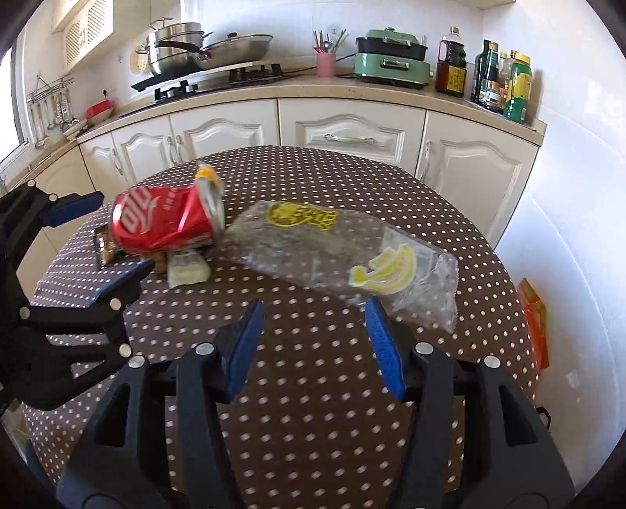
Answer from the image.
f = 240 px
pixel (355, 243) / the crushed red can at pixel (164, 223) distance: 152 mm
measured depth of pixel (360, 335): 146 mm
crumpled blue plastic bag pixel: no crumpled blue plastic bag visible
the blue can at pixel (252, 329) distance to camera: can't see any blue can
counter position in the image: (352, 93)
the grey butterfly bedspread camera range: no grey butterfly bedspread in view
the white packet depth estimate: 179 mm
